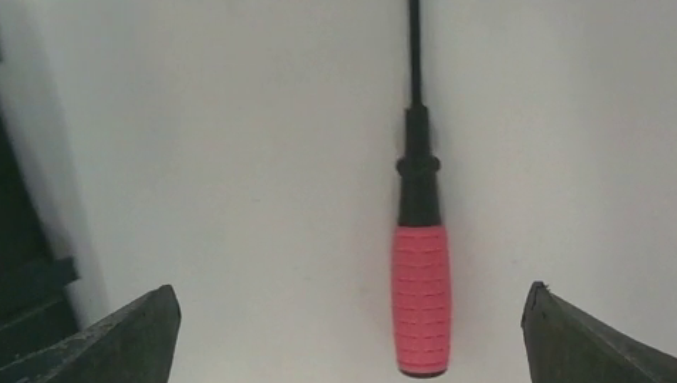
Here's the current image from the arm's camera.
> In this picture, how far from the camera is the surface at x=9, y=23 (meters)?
Somewhere near 0.240 m.
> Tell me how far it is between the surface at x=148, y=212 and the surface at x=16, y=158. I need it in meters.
I get 0.056 m.
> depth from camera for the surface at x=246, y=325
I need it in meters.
Estimated at 0.244 m.
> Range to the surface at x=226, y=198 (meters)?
The camera is 0.238 m from the surface at x=226, y=198.
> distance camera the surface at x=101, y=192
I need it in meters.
About 0.244 m from the camera.
